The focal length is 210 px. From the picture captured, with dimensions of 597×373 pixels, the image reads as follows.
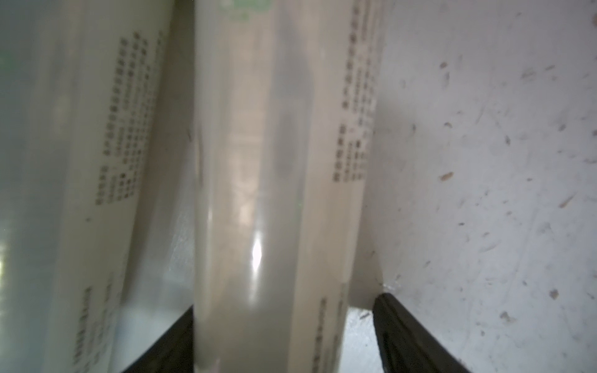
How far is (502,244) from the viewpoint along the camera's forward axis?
0.305 feet

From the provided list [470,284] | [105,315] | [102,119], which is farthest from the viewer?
[470,284]

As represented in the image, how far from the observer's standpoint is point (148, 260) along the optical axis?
0.091 m

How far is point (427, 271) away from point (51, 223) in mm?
131

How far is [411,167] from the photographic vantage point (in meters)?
0.087

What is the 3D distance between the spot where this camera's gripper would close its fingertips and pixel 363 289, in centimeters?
3.1

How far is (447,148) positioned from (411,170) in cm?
1.7

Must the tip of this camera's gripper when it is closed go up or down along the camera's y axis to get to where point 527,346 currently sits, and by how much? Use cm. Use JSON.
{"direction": "down", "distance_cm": 2.4}

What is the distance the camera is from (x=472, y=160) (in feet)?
0.284

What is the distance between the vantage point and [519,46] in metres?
0.080

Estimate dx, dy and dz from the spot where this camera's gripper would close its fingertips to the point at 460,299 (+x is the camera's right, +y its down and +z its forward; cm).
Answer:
(7.6, 0.0, 0.2)

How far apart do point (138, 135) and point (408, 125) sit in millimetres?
96

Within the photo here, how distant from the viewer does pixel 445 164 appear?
0.087 m

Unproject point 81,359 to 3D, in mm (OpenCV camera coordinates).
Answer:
(-71, 54, 68)

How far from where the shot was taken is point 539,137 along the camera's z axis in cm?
8.5

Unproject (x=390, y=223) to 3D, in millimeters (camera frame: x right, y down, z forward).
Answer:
(40, 16, 91)

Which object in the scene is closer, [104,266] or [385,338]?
[104,266]

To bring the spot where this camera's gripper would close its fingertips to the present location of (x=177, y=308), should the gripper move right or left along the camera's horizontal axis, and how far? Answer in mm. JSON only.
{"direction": "left", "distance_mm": 55}

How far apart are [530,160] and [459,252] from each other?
0.150 ft

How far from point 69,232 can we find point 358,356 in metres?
0.122

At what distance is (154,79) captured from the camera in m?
0.065

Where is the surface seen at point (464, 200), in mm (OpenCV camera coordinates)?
(72, 6, 89)

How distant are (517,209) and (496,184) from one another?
0.050ft

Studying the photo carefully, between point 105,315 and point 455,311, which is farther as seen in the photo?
point 455,311

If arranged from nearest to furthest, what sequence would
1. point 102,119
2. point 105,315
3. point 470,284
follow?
point 102,119
point 105,315
point 470,284

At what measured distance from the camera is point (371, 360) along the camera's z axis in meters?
0.102
